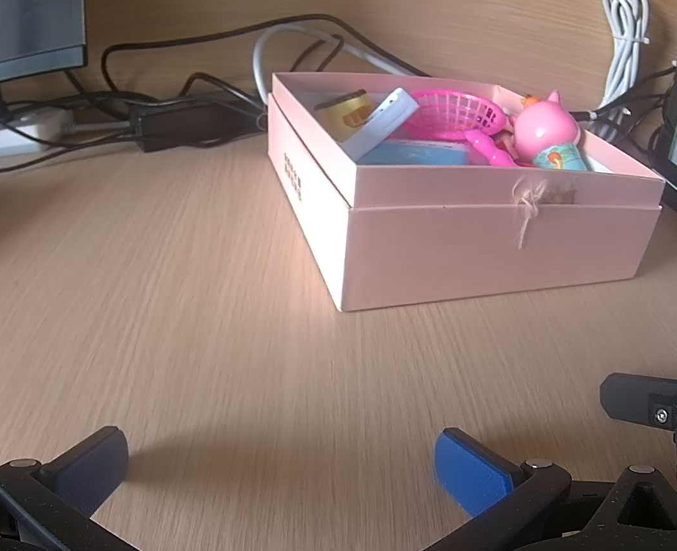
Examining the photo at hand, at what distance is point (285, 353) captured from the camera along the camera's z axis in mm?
189

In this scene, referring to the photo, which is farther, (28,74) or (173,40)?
(173,40)

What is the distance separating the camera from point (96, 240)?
0.251m

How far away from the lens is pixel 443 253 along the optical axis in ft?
0.686

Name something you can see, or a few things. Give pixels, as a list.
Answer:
- pink box (293, 179)

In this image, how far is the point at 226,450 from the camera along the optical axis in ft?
0.489

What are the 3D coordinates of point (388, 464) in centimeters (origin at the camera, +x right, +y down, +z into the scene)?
(1.7, 6.2, 15.0)

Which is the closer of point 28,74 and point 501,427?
point 501,427

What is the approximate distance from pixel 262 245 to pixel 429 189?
4.10 inches

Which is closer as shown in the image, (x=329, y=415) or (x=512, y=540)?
(x=512, y=540)

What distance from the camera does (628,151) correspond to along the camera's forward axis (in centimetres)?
46.5

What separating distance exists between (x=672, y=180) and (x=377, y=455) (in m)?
0.430

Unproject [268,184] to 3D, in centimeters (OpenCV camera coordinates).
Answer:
(-4.6, -6.2, 32.1)

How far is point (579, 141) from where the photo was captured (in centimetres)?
29.4

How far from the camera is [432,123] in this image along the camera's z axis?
32.6cm

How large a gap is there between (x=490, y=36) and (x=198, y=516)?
47.2 cm

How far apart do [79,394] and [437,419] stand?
13.5cm

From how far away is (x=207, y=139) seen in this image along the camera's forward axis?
38.9 centimetres
